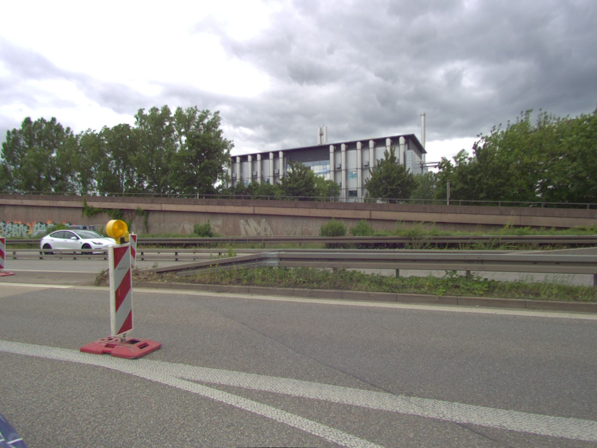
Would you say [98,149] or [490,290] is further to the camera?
[98,149]

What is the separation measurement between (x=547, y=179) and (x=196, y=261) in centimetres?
3864

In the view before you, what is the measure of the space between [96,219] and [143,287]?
35.0 metres

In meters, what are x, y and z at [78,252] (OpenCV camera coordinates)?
(-11.59, 1.47, 19.01)

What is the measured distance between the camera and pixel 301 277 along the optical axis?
318 inches

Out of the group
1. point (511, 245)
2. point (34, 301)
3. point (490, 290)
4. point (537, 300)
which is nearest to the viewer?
point (537, 300)

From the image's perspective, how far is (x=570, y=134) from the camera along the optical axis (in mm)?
42353

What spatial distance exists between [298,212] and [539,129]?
1100 inches

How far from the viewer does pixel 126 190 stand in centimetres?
6135

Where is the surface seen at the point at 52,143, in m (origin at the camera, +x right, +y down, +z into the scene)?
(-46.06, -14.68, 67.47)

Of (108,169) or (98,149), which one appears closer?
(98,149)

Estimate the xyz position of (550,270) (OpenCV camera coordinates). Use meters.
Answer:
(4.35, 0.78, 6.67)

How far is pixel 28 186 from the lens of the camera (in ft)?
212

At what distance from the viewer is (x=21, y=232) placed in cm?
4266

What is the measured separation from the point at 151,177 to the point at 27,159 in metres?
24.5

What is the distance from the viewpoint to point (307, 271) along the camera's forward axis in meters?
8.02

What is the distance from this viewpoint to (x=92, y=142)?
5597 cm

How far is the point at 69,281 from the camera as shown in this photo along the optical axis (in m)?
11.8

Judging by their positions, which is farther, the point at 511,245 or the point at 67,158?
the point at 67,158

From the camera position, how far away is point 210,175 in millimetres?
45971

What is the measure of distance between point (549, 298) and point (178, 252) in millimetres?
18193

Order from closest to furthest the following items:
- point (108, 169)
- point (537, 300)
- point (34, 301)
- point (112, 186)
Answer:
1. point (537, 300)
2. point (34, 301)
3. point (112, 186)
4. point (108, 169)

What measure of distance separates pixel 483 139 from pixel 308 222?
1048 inches
